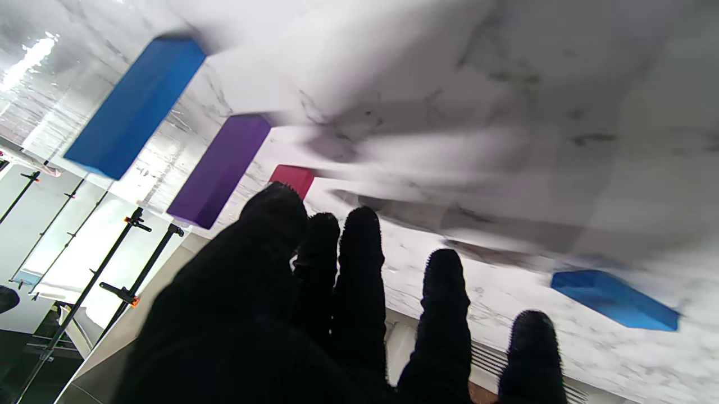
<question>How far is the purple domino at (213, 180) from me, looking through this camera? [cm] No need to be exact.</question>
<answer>~10 cm</answer>
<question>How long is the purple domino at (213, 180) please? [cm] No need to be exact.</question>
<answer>~4 cm</answer>
